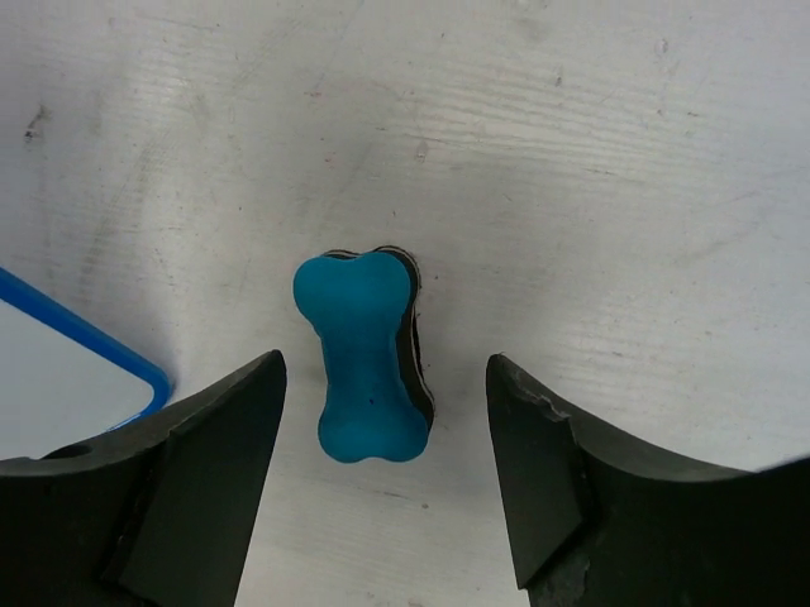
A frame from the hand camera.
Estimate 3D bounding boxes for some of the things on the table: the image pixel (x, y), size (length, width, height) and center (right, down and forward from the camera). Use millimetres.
1. blue bone-shaped eraser: [379, 404], [71, 39, 21], [-11, 16, 170] mm

